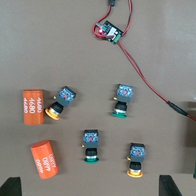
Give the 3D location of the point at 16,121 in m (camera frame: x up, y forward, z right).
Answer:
(-0.058, 0.591, -0.203)

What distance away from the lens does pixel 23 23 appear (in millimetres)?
551

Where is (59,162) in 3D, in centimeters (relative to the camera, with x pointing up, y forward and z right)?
(-16.4, 60.6, -9.8)

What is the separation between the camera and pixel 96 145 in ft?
1.859

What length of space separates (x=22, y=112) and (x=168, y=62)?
0.380 metres

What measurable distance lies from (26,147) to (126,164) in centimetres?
25.9

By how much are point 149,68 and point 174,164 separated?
0.257 meters

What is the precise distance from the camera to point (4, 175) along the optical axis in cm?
61.3

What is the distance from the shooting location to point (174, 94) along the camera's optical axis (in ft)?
1.868

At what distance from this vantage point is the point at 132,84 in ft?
1.866

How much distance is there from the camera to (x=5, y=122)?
0.591 meters

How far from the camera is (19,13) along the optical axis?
547 mm

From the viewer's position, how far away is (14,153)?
0.604 metres

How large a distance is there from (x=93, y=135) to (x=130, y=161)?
124 millimetres

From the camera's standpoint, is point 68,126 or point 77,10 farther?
point 68,126

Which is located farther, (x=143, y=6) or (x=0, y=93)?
(x=0, y=93)
